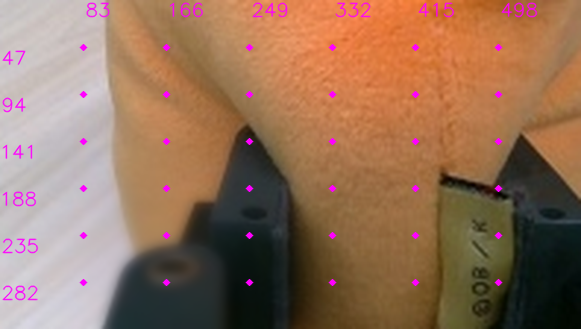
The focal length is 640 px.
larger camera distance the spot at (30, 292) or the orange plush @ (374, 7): spot at (30, 292)
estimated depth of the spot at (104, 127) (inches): 9.9
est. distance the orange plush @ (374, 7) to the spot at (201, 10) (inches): 0.9
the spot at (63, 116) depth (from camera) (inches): 10.2
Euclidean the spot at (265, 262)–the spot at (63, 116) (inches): 8.0
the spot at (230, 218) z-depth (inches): 3.1
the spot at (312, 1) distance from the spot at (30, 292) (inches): 6.6
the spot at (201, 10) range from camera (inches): 3.4
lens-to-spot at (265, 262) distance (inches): 3.1
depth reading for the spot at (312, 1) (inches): 3.2
